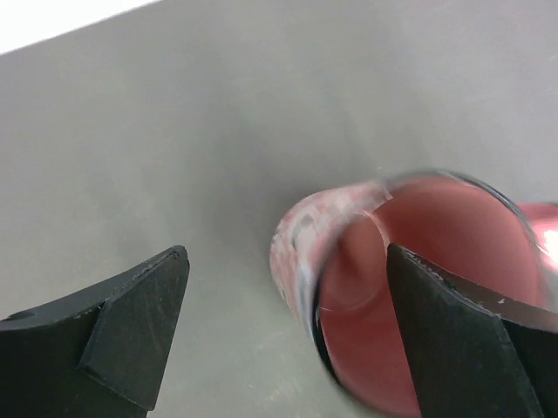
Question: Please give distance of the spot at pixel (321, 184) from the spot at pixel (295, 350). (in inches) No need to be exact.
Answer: 4 in

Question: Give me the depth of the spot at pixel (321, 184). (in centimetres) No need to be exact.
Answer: 22 cm

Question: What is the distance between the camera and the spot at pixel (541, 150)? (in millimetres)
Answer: 250 mm

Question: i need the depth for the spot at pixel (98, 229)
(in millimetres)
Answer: 202 mm

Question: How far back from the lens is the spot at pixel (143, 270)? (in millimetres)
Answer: 111 mm

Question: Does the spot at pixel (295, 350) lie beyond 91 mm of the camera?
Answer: yes

